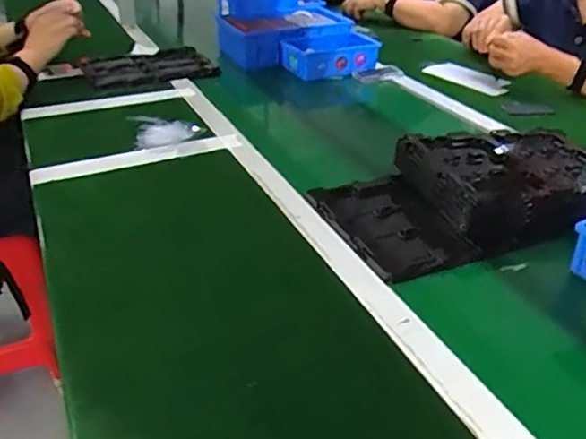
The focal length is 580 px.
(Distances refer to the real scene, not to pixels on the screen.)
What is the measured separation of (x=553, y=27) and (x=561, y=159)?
72.1 cm

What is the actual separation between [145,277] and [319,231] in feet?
1.286

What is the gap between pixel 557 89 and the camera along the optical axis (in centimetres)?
119.7

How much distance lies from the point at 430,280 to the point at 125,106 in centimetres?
71.1

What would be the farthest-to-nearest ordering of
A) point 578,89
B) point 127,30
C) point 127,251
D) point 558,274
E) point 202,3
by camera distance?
point 202,3 > point 127,30 > point 578,89 > point 127,251 > point 558,274

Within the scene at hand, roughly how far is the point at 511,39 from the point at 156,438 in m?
1.068

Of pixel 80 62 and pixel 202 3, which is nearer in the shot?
pixel 80 62

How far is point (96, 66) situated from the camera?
127.2 cm

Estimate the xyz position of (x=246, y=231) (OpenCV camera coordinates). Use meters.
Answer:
(-0.081, 0.021, 1.012)

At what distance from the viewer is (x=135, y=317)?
102.8cm

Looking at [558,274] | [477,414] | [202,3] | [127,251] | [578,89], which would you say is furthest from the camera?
[202,3]

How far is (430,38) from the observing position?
144.3 cm

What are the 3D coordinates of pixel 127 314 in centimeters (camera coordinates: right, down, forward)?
(-29.1, 16.7, 102.2)

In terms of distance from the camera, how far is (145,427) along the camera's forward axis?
0.496 meters

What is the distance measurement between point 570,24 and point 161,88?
0.988m

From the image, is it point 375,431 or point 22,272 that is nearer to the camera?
point 375,431

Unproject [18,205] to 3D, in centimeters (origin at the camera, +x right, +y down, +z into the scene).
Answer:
(-54.6, -2.8, 115.3)

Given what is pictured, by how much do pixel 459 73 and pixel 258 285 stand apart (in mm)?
659

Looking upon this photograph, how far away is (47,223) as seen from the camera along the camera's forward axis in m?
0.919

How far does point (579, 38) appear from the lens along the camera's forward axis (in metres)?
1.361

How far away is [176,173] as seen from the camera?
948 millimetres

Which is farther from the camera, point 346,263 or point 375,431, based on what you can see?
point 346,263

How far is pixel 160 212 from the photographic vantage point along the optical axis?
0.945m
